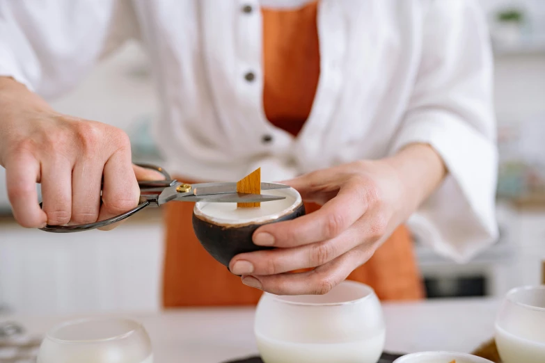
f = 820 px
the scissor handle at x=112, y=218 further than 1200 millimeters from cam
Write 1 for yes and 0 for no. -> 0
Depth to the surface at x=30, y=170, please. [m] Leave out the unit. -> 0.582
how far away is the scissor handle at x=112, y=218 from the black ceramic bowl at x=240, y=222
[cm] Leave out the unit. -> 9.5
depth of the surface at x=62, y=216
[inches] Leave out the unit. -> 23.8
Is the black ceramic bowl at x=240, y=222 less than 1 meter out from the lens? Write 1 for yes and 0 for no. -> 1
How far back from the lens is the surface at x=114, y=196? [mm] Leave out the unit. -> 617
